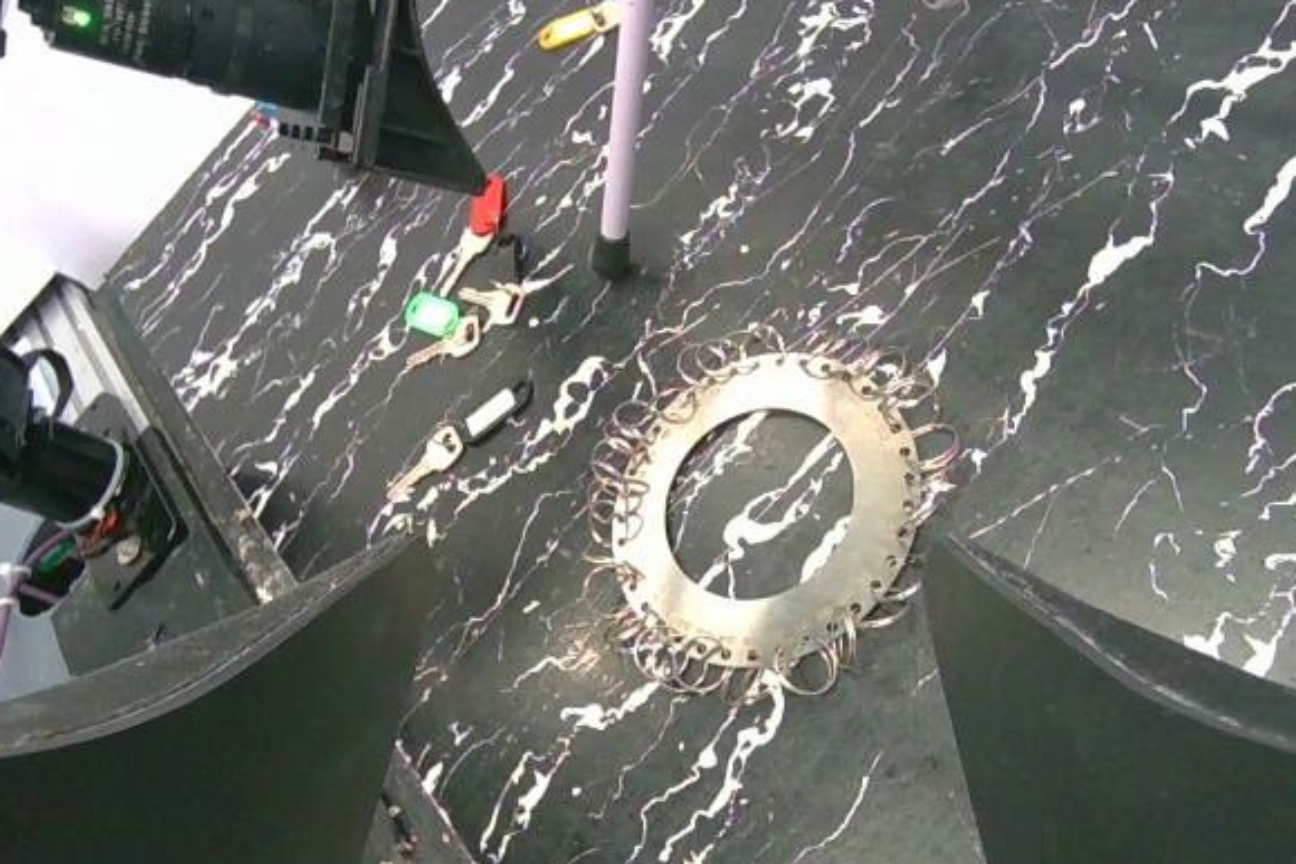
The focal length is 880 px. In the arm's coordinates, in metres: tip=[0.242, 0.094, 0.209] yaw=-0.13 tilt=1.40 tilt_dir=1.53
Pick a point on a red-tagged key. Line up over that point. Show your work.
Red-tagged key: at (492, 206)
Spot straight below the gripper: (925, 747)
Error right in the image ≈ -0.221 m
Error up in the image ≈ 0.334 m
Image right, in the arm's axes = (cos(yaw), sin(yaw)) = (cos(-0.13), sin(-0.13)) = (0.992, -0.130)
Image up, in the arm's axes = (-sin(yaw), cos(yaw)) = (0.130, 0.992)
Move = error right × image right + error up × image up = -0.221 × (0.992, -0.130) + 0.334 × (0.130, 0.992) = (-0.176, 0.360) m
Target = tip + move = (0.242, 0.094) + (-0.176, 0.360) = (0.066, 0.454) m
Length of the move = √((-0.176)² + 0.360²) = 0.401 m
Already lined up (within 0.02 m)? 0.401 ≥ 0.02, so no
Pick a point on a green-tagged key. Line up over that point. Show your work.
Green-tagged key: at (432, 313)
Spot straight below the gripper: (925, 747)
Error right in the image ≈ -0.258 m
Error up in the image ≈ 0.265 m
Image right, in the arm's axes = (cos(yaw), sin(yaw)) = (cos(-0.13), sin(-0.13)) = (0.992, -0.130)
Image up, in the arm's axes = (-sin(yaw), cos(yaw)) = (0.130, 0.992)
Move = error right × image right + error up × image up = -0.258 × (0.992, -0.130) + 0.265 × (0.130, 0.992) = (-0.221, 0.296) m
Target = tip + move = (0.242, 0.094) + (-0.221, 0.296) = (0.021, 0.390) m
Length of the move = √((-0.221)² + 0.296²) = 0.369 m
Already lined up (within 0.02 m)? 0.369 ≥ 0.02, so no
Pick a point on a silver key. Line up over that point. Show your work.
Silver key: at (448, 447)
Spot straight below the gripper: (925, 747)
Error right in the image ≈ -0.234 m
Error up in the image ≈ 0.171 m
Image right, in the arm's axes = (cos(yaw), sin(yaw)) = (cos(-0.13), sin(-0.13)) = (0.992, -0.130)
Image up, in the arm's axes = (-sin(yaw), cos(yaw)) = (0.130, 0.992)
Move = error right × image right + error up × image up = -0.234 × (0.992, -0.130) + 0.171 × (0.130, 0.992) = (-0.210, 0.200) m
Target = tip + move = (0.242, 0.094) + (-0.210, 0.200) = (0.032, 0.294) m
Length of the move = √((-0.210)² + 0.200²) = 0.290 m
Already lined up (within 0.02 m)? 0.290 ≥ 0.02, so no
